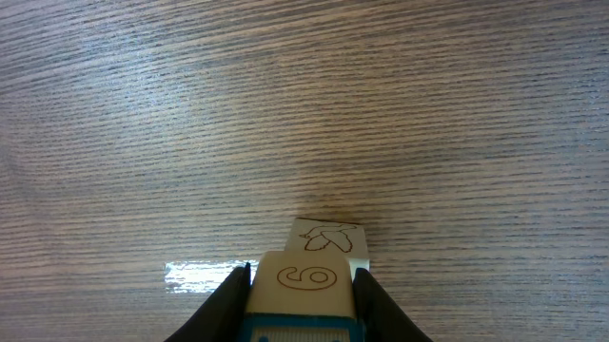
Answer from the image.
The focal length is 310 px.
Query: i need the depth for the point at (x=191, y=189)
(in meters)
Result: 0.138 m
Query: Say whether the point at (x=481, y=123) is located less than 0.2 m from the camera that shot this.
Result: yes
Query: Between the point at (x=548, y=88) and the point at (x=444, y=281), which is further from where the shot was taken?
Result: the point at (x=444, y=281)
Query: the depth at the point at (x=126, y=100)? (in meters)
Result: 0.131 m
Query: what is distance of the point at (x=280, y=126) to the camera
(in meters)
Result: 0.126 m
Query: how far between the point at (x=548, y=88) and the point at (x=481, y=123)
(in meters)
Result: 0.025 m
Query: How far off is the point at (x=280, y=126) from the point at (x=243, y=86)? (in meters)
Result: 0.022 m
